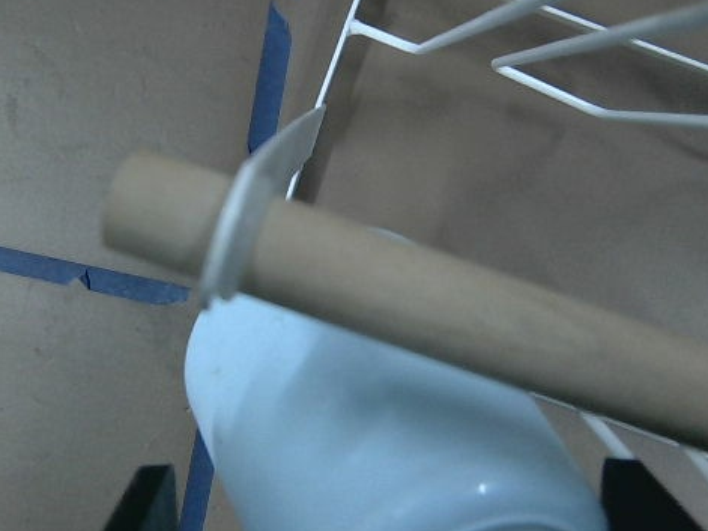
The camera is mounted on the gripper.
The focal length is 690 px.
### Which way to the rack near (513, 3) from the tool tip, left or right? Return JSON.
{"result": "right"}

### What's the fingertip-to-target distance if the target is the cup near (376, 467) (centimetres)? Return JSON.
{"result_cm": 4.8}

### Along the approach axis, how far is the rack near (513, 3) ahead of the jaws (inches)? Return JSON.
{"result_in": 3.6}

